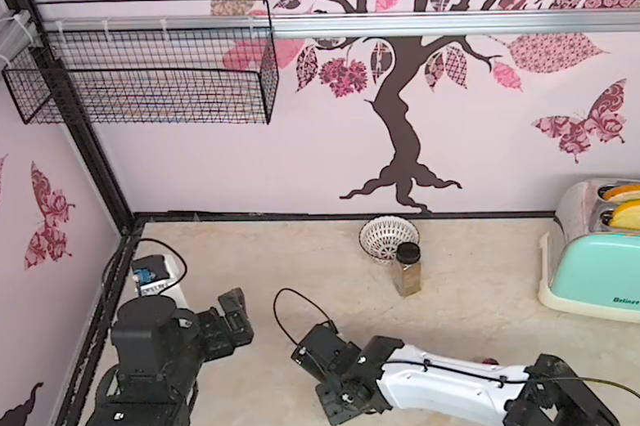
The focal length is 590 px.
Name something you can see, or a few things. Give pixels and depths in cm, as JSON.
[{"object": "orange toast slice back", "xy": [624, 192], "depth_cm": 98.8}]
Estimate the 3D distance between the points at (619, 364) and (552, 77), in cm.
51.0
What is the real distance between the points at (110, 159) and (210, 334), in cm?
63.2
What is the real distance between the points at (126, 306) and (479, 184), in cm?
81.1
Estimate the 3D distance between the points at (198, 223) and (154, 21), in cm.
43.3
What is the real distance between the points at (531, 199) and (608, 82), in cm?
28.7
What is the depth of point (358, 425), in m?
0.947
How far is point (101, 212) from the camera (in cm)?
119.8
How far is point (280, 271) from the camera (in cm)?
115.8
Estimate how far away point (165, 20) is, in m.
0.920
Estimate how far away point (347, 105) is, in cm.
108.4
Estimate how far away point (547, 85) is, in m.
1.056
